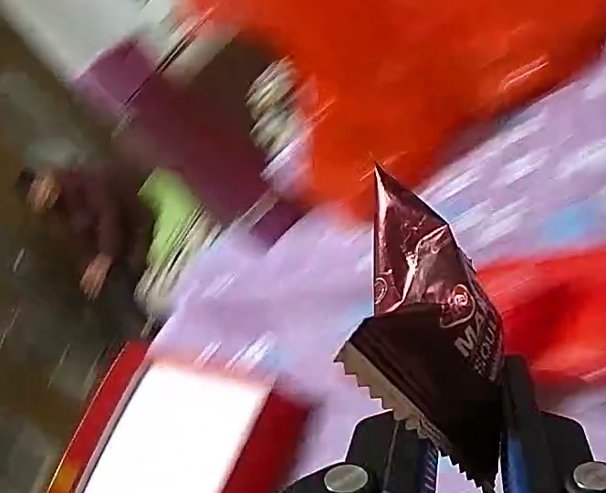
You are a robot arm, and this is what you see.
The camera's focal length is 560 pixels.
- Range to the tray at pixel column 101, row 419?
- Around 46.7 cm.
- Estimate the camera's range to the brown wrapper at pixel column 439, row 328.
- Around 9.7 cm.
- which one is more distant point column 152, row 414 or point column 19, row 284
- Point column 19, row 284.
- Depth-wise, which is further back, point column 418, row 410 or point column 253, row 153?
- Point column 253, row 153.
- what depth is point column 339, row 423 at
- Around 26.8 cm.
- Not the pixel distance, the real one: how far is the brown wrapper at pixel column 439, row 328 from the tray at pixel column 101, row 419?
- Around 44.7 cm.
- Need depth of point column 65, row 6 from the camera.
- Around 285.2 cm.
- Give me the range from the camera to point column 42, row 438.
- Around 281.8 cm.
